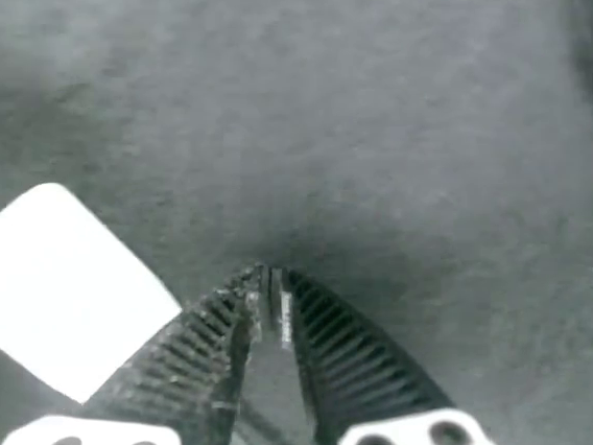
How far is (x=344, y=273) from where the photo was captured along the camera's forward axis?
12.0 centimetres

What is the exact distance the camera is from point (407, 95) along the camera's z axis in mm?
102

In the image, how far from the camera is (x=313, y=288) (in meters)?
0.113

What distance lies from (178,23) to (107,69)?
18 mm

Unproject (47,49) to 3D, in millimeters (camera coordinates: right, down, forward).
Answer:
(-51, -36, 98)

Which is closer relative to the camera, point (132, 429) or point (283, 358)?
point (132, 429)

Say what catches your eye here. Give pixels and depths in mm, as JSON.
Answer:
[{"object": "white block", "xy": [63, 287], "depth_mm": 124}, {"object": "black table", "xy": [443, 130], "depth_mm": 105}]

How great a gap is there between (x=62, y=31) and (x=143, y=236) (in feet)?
0.158

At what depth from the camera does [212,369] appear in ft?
0.298

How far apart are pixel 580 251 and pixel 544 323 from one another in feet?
0.071

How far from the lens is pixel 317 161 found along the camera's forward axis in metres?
0.108

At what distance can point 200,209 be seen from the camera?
0.114 m

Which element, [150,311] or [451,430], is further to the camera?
[150,311]

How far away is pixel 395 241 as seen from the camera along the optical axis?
0.116m

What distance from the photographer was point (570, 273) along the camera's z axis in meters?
0.118

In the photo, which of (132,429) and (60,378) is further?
(60,378)

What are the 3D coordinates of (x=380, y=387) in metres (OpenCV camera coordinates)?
(0.015, 0.030, 0.087)

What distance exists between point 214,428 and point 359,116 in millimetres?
69
